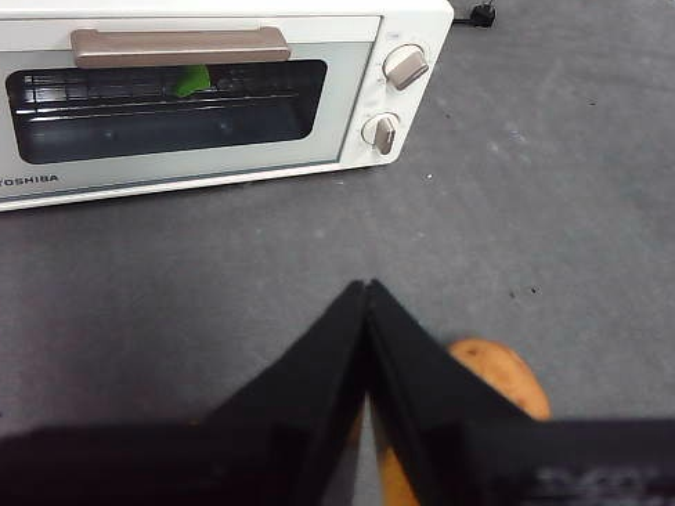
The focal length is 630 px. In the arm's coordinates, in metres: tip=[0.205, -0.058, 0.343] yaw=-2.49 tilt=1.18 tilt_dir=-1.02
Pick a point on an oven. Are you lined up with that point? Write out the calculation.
Oven: pixel (176, 36)
Spot straight below the gripper: below the picture
Gap right in the picture ≈ -0.093 m
Gap up in the picture ≈ 0.290 m
Picture right, in the arm's axes = (cos(yaw), sin(yaw)) = (cos(-2.49), sin(-2.49)) = (-0.795, -0.606)
Picture up, in the arm's axes = (-sin(yaw), cos(yaw)) = (0.606, -0.795)
Move = gap right × picture right + gap up × picture up = -0.093 × (-0.795, -0.606) + 0.290 × (0.606, -0.795) = (0.250, -0.174) m
New position = tip + move = (0.205, -0.058) + (0.250, -0.174) = (0.455, -0.232) m
Distance to move = √(0.250² + (-0.174)²) = 0.305 m
Lined up (within 0.02 m)? 0.305 ≥ 0.02, so no
